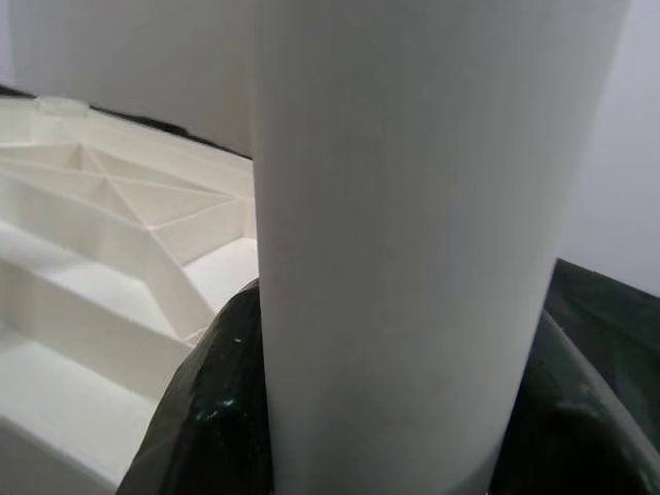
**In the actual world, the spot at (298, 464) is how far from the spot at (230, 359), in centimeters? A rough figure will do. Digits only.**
2

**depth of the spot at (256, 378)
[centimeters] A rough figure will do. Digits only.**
6

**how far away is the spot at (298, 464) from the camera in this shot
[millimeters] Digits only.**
61

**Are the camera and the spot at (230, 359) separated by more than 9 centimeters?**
no

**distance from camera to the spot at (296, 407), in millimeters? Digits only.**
58

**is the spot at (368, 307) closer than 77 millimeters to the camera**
yes

